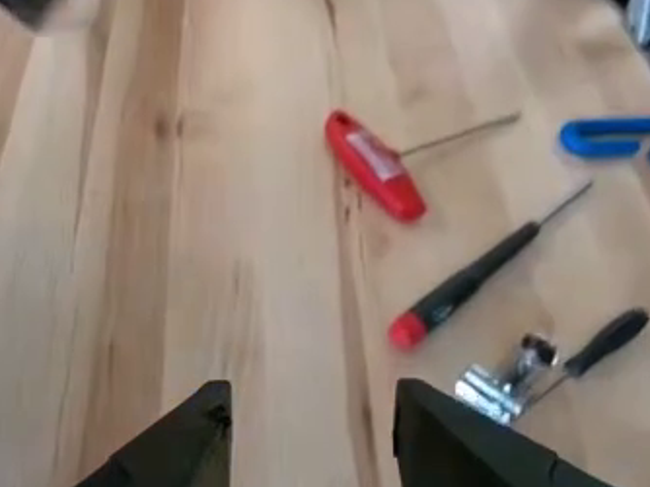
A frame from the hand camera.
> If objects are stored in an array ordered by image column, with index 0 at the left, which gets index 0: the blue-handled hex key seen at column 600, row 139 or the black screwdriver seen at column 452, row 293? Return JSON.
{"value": "the black screwdriver"}
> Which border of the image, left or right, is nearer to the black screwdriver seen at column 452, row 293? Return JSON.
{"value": "right"}
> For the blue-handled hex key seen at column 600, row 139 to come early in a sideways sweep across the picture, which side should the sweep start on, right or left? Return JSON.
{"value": "right"}
